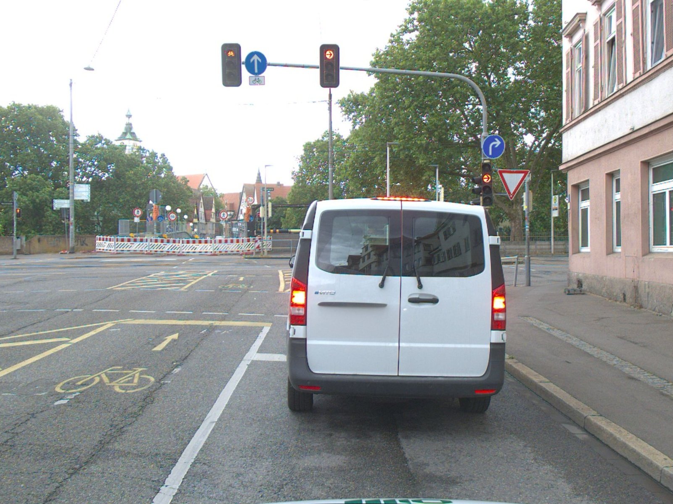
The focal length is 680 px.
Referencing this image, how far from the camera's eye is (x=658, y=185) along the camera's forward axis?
13.5 m

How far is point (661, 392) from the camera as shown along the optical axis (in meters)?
6.73

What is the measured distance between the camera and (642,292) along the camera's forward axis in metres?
13.9

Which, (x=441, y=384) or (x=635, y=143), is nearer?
(x=441, y=384)

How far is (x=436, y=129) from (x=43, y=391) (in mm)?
44135

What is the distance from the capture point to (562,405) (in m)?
6.46

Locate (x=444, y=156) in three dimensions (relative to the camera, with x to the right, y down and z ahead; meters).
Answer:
(6.67, -5.64, 41.62)

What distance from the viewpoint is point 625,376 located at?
7497mm

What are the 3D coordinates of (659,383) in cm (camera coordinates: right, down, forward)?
(351, 136, 726)

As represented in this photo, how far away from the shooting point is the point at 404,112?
45920 millimetres

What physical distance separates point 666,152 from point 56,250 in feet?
143

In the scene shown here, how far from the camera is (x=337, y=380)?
17.5ft

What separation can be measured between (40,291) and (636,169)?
15041 millimetres

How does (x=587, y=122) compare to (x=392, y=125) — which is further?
(x=392, y=125)

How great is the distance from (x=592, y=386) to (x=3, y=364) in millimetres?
6660

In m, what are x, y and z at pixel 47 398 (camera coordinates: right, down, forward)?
(-2.78, 1.34, 6.65)

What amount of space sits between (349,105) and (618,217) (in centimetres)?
3063

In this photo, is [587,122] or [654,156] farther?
[587,122]

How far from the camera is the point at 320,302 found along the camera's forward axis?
5.43m

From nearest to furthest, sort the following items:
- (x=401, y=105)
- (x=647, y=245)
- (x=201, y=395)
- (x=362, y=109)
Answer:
(x=201, y=395) < (x=647, y=245) < (x=401, y=105) < (x=362, y=109)

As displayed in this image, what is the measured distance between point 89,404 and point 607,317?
964 cm

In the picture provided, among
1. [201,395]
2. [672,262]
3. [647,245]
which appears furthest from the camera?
[647,245]

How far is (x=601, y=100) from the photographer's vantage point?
16.1 meters
